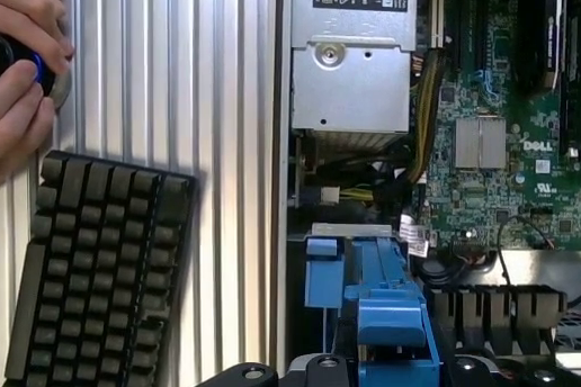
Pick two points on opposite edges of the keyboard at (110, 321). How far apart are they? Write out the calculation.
Actual size ≈ 12.1 cm
Edges: (17, 304), (166, 332)
Size in the image = √((166 − 17)² + (332 − 304)²) = 152 px
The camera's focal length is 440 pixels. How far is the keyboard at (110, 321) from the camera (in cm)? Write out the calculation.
Depth = focal length × actual size / size in the image = 440 × 12.1 / 152 = 35.0 cm
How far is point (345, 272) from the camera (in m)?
0.258
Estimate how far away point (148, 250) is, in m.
0.369
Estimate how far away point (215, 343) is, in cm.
40.9
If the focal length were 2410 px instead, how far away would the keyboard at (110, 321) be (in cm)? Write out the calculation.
Depth = focal length × actual size / size in the image = 2410 × 12.1 / 152 = 191.8 cm
